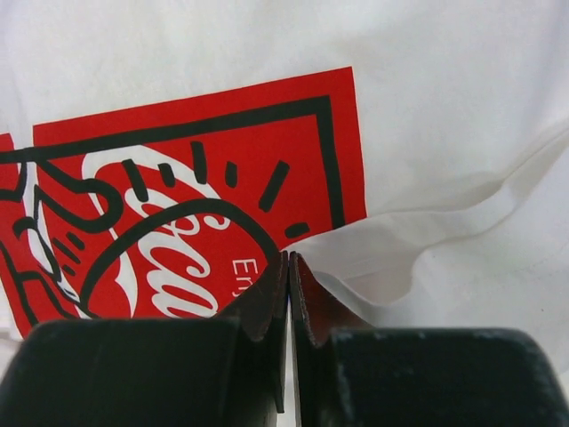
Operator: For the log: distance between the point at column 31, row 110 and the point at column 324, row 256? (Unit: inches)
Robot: ~6.6 in
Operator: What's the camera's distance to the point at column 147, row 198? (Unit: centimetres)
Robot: ~17.7 cm
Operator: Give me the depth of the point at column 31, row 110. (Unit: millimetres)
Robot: ~180 mm
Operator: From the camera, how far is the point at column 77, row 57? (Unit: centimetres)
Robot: ~16.6 cm
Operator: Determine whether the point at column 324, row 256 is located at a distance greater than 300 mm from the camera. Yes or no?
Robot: no
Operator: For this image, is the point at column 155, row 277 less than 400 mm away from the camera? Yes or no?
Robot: yes
